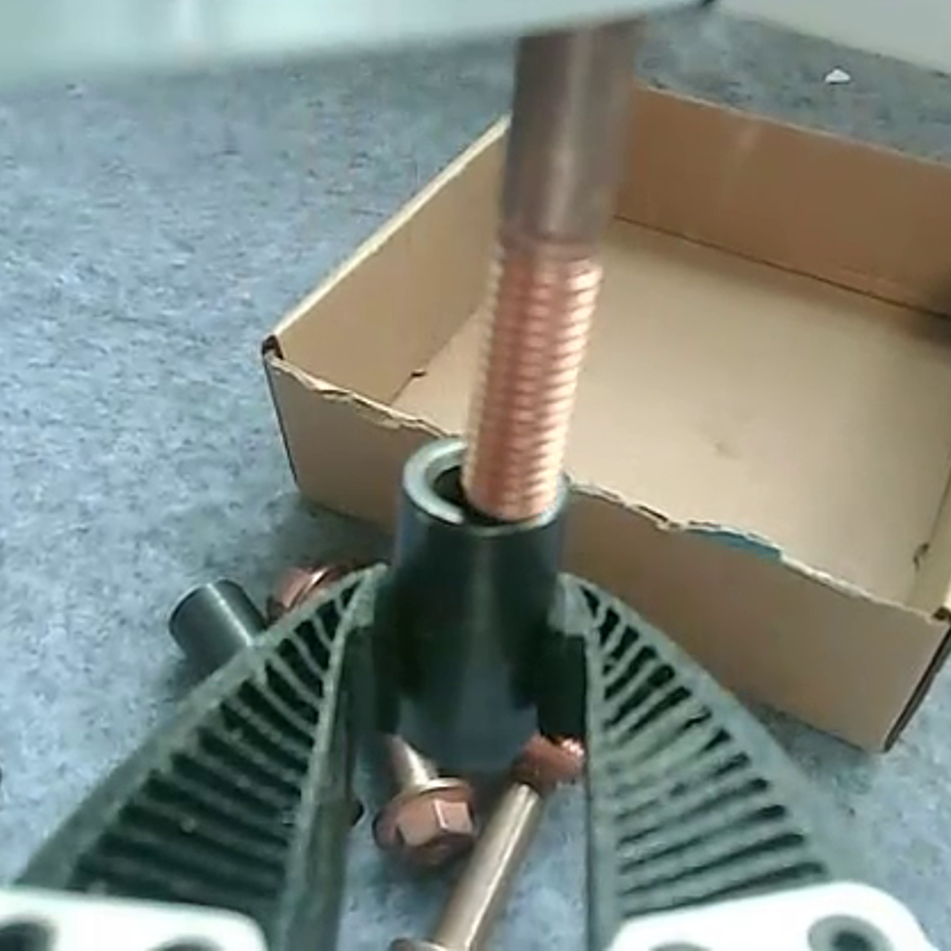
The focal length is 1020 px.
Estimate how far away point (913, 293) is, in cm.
31.6
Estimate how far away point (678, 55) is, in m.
0.44
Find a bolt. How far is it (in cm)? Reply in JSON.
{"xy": [427, 824], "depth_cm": 19.1}
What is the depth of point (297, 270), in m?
0.34
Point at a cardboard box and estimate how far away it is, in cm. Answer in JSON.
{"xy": [824, 311], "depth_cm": 31.9}
